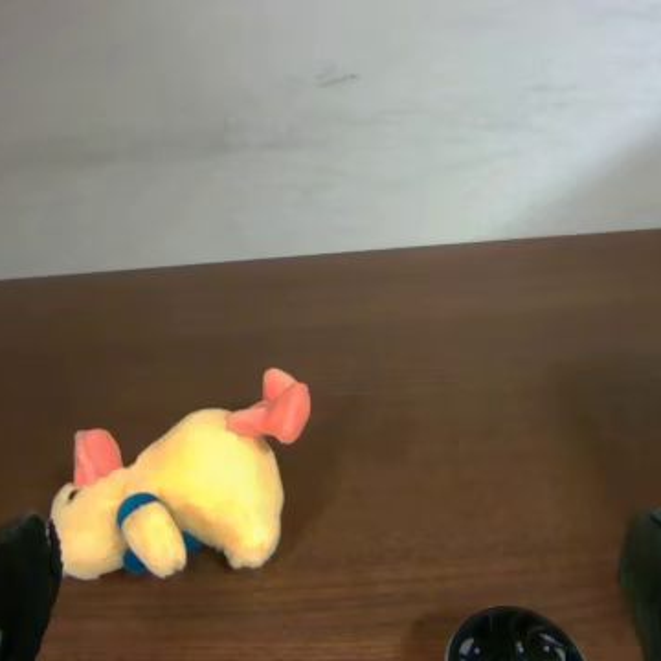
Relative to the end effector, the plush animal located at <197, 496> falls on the left.
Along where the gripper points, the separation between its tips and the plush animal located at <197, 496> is 14.9cm.
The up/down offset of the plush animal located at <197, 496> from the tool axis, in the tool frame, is 12.2cm down.
